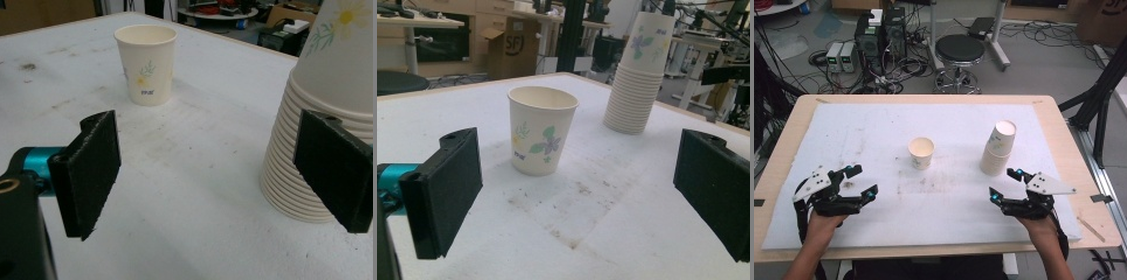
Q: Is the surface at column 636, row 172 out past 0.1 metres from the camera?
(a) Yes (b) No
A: (a)
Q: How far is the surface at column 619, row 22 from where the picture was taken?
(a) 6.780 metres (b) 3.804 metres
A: (b)
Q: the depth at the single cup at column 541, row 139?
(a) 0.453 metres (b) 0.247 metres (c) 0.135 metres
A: (b)
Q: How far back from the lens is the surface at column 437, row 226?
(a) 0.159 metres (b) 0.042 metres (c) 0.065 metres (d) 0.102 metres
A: (c)
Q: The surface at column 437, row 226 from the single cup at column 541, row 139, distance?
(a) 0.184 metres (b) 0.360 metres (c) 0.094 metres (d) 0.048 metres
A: (a)
